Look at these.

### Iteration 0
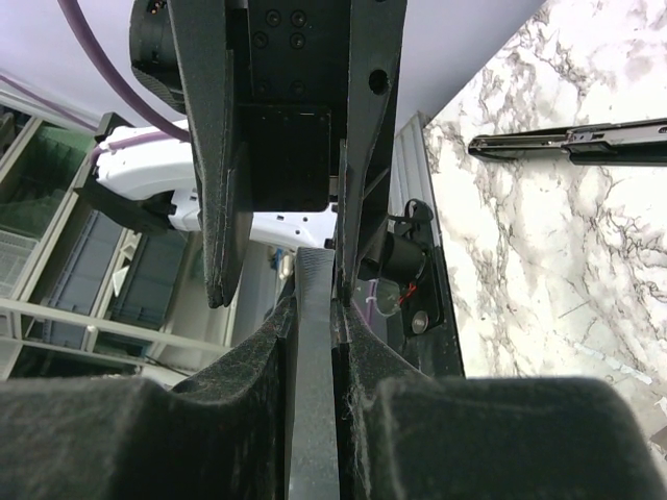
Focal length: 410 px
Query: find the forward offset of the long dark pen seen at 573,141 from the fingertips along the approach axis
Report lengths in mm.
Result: ~241 mm
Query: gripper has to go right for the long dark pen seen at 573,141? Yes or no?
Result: yes

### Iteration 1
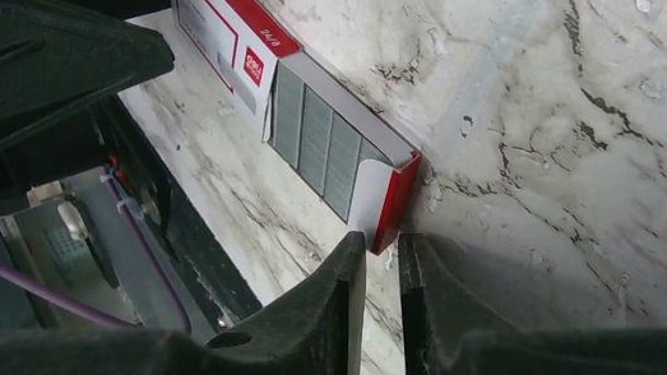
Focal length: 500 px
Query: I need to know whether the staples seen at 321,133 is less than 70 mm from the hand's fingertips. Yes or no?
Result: yes
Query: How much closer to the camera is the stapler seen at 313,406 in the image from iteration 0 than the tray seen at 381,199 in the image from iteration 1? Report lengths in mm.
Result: 28 mm
